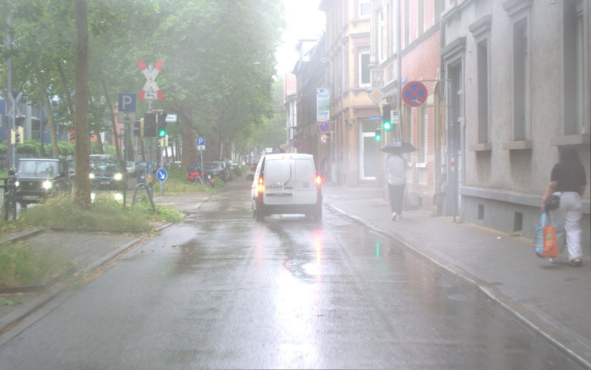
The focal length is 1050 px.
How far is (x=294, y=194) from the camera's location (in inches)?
1070

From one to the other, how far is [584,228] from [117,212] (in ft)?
37.2

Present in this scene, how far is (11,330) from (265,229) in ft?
47.9

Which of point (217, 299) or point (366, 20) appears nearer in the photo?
point (217, 299)

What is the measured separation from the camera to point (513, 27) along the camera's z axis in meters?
19.4

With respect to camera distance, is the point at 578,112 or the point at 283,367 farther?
the point at 578,112

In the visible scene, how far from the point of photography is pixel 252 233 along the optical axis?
22.4m

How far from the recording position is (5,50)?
1308 cm

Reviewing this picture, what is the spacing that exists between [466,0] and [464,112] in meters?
2.62

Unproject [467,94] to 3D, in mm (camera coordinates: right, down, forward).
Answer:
(4147, -2037, 25098)

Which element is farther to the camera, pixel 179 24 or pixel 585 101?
pixel 179 24

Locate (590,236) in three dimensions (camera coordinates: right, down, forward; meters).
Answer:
(3.80, 0.70, 13.48)

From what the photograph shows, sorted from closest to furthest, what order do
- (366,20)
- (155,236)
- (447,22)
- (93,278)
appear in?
1. (93,278)
2. (155,236)
3. (447,22)
4. (366,20)

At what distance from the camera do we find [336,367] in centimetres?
807

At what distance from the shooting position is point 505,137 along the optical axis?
65.3 feet

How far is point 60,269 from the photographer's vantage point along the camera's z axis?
12.6 m

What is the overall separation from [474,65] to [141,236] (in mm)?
8255

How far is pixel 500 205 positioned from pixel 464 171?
16.1 ft

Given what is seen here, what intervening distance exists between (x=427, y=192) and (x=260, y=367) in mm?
22459

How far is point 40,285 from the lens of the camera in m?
11.6

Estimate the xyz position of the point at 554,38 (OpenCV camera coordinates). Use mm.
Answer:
(4114, -2234, 16610)

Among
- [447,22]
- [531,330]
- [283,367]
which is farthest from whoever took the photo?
[447,22]

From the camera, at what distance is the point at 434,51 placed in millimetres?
28570
